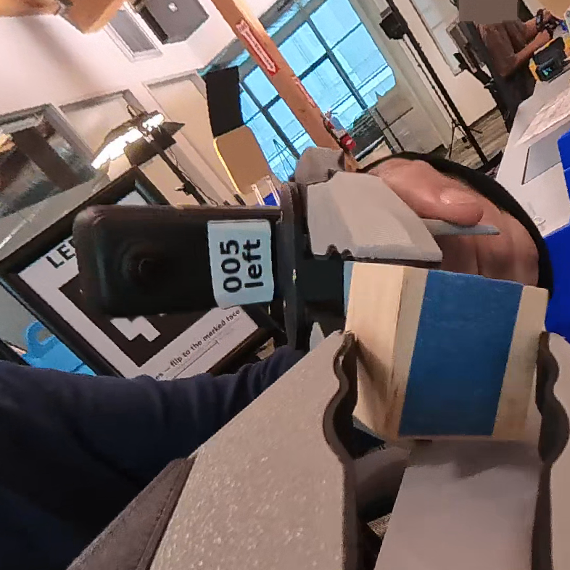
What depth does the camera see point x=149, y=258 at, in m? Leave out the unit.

0.274

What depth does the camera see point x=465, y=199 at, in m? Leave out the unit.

0.190

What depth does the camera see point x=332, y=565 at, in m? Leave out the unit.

0.071

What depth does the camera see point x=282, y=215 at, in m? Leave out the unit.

0.290

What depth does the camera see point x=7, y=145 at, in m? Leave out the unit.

5.057

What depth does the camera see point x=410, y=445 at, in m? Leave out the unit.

0.409

